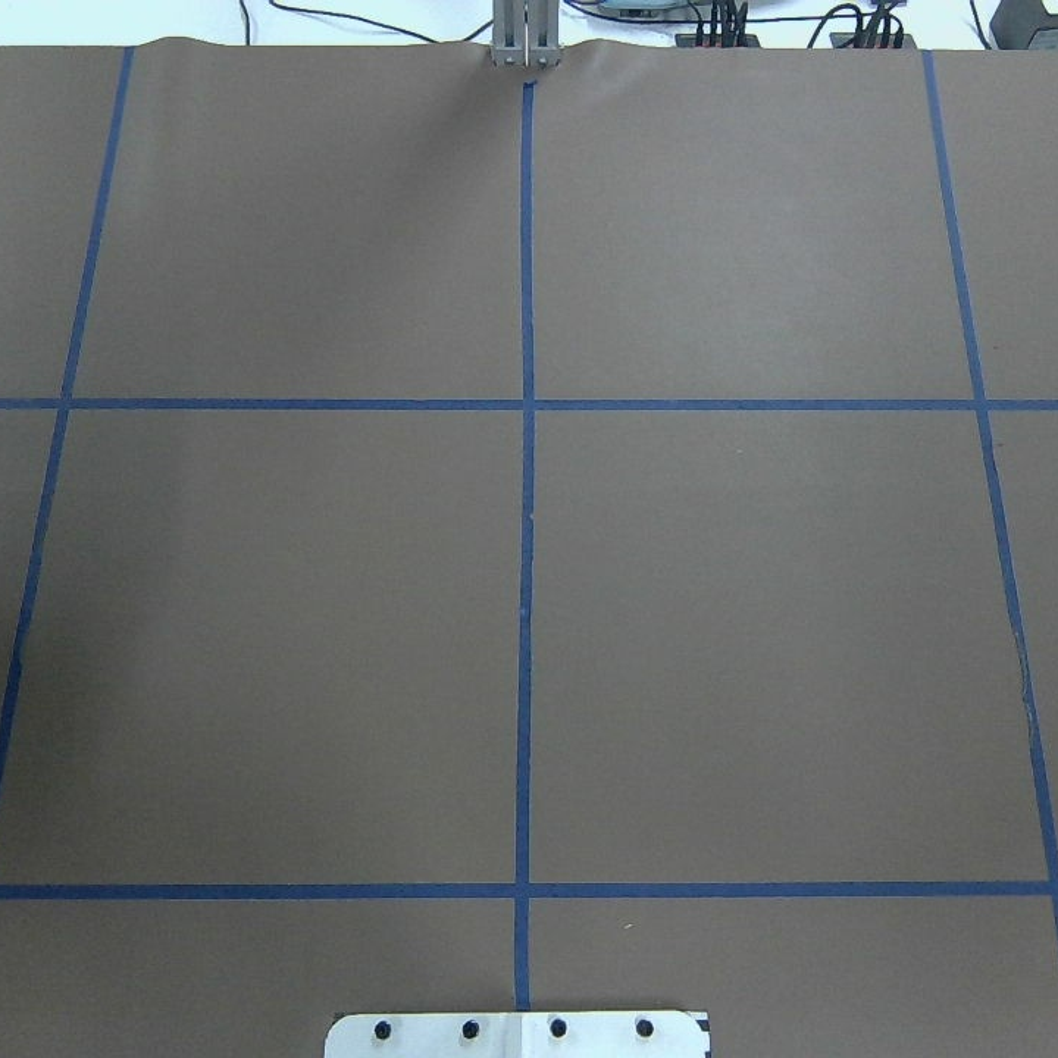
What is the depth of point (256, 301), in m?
0.935
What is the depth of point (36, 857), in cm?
76.3
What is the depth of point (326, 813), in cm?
78.1
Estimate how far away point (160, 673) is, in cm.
81.4
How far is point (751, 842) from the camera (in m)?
0.773
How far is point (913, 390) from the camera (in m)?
0.908
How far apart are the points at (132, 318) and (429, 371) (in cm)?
27.9
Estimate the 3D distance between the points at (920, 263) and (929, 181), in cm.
9.1
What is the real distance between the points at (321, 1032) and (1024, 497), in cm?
70.2
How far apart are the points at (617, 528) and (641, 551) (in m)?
0.028
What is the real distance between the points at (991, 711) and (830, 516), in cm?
20.0
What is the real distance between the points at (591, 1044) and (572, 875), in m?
0.114
